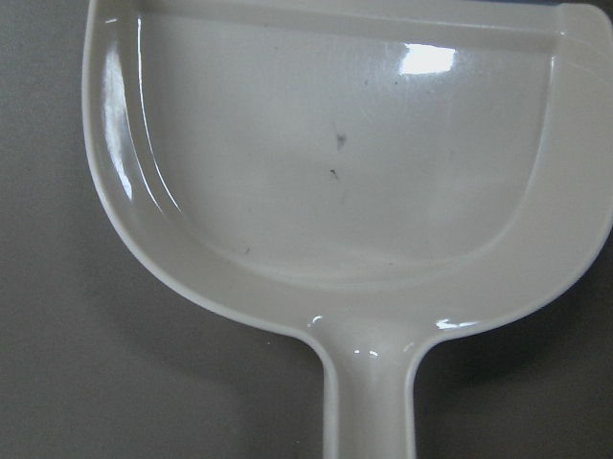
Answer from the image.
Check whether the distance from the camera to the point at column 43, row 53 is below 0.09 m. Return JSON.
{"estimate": false}
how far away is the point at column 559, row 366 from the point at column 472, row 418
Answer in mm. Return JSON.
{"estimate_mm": 52}
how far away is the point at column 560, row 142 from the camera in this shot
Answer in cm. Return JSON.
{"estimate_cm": 22.4}
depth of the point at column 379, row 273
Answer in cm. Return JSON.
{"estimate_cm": 21.4}
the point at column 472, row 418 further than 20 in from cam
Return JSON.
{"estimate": false}
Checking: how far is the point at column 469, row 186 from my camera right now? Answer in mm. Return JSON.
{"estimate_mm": 222}
